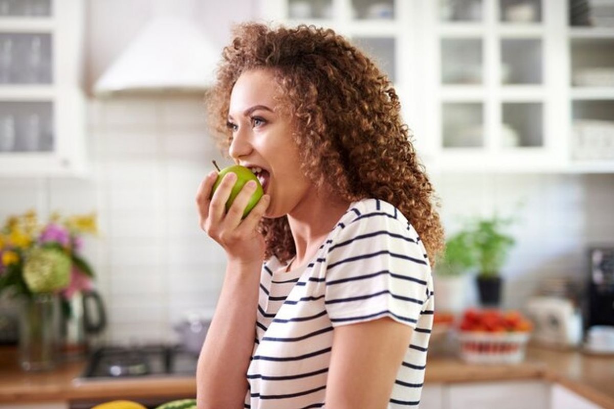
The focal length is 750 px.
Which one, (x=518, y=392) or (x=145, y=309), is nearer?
(x=518, y=392)

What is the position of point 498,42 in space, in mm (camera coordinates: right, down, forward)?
(704, -595, 2771)

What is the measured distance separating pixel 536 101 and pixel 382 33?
62 centimetres

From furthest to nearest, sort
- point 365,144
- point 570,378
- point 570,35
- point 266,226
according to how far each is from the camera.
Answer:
1. point 570,35
2. point 570,378
3. point 266,226
4. point 365,144

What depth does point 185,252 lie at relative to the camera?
9.80 ft

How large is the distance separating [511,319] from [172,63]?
1475mm

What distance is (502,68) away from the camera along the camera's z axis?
279 cm

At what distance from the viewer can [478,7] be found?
277 cm

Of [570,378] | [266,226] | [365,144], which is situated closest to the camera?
[365,144]

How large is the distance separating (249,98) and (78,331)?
201 centimetres

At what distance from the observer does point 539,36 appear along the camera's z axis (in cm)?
277

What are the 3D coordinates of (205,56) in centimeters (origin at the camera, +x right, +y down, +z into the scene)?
(-35, -51, 261)

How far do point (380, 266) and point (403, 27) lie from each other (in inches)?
78.1

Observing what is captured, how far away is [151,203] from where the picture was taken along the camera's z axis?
2.97 m

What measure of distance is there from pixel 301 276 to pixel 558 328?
83.6 inches

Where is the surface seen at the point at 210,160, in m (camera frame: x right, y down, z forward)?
(-0.38, -0.17, 2.97)

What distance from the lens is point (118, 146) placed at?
9.70ft

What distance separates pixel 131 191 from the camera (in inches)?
117

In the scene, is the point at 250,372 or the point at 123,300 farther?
the point at 123,300

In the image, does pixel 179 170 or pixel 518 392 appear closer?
pixel 518 392

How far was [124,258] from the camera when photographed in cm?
296

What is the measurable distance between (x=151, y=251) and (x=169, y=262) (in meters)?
0.08

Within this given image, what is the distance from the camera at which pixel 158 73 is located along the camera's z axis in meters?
2.53
